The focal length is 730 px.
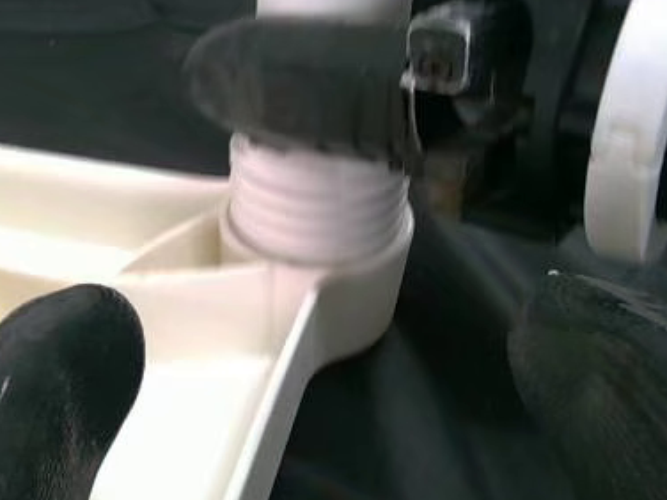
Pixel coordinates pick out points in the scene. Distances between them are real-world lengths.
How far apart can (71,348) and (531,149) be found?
0.292ft

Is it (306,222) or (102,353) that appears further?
(306,222)

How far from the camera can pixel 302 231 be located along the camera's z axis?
190 millimetres

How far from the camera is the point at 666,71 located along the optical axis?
115 mm

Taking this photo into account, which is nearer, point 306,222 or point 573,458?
point 573,458

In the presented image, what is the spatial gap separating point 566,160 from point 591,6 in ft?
0.084

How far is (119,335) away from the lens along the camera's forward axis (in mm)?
91

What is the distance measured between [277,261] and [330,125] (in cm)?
5.2

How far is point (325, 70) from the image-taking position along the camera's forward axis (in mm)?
151

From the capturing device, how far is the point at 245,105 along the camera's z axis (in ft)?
0.550

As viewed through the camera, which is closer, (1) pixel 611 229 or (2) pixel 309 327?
(1) pixel 611 229

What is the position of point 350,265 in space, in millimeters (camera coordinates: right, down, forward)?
(4, 4, 198)

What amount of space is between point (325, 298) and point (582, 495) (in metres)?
0.120

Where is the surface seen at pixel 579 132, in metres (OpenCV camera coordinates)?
(0.041, -0.020, 0.127)

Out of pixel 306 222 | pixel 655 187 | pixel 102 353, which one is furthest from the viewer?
pixel 306 222

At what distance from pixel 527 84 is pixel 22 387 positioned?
0.099 meters

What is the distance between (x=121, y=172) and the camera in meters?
0.224

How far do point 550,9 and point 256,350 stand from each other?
0.389 feet

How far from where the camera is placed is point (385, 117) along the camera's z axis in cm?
14.5

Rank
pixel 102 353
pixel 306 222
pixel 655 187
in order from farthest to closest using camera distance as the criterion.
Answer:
pixel 306 222, pixel 655 187, pixel 102 353

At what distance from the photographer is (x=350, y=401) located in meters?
0.219

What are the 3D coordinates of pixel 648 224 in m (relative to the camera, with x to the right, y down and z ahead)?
(0.053, -0.004, 0.127)

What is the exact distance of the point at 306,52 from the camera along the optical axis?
0.507ft
